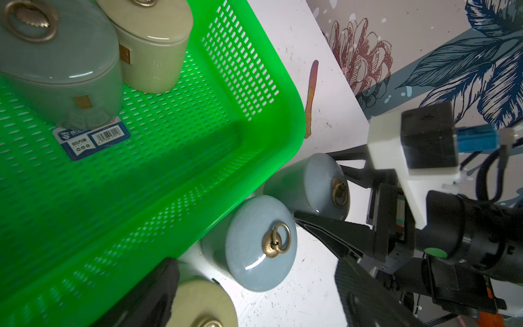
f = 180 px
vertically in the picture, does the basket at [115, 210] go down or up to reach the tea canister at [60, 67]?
up
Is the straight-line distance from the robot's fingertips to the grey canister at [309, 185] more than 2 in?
yes
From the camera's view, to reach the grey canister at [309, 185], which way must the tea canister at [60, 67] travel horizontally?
right
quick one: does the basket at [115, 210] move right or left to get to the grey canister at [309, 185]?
right
